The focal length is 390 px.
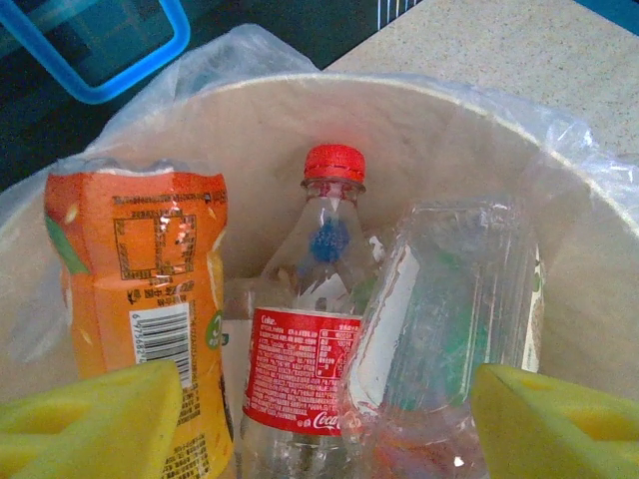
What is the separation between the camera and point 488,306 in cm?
13.6

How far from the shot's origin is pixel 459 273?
0.486 feet

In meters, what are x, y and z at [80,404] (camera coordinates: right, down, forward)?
(-0.043, 0.030, 0.070)

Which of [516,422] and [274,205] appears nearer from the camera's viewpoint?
[516,422]

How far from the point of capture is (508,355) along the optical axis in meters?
0.12

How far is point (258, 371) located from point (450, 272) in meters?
0.09

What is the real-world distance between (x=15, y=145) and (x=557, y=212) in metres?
0.44

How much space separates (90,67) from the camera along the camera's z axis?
0.35 meters

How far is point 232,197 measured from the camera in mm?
205

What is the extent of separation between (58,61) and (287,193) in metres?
0.27

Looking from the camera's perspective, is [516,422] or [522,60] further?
[522,60]

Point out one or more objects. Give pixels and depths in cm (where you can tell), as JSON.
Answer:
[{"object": "bin", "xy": [479, 109], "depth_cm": 14.8}, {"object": "clear bottle", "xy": [454, 300]}, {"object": "orange-labelled bottle", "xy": [135, 270], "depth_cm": 12.8}, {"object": "red-labelled bottle", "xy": [305, 370], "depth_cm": 15.2}]

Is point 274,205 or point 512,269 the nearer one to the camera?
point 512,269

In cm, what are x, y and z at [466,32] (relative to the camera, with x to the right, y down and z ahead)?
(21.2, -29.7, 55.4)

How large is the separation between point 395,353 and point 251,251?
0.471ft

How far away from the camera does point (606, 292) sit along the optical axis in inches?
5.70

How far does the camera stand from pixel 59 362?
0.17 metres

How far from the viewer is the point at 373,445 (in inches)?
5.20
